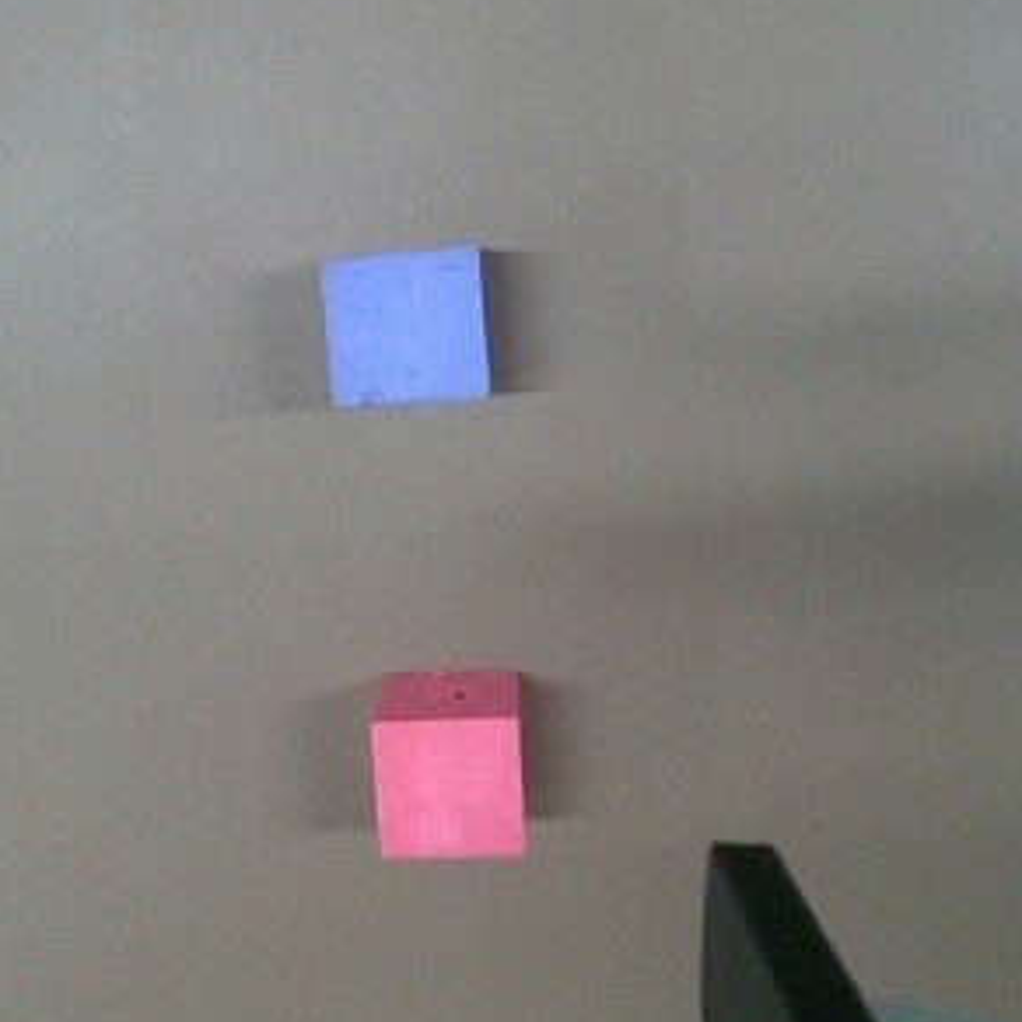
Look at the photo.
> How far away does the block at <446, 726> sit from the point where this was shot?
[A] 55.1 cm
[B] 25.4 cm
[A] 55.1 cm
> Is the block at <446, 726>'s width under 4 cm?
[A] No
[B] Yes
[A] No
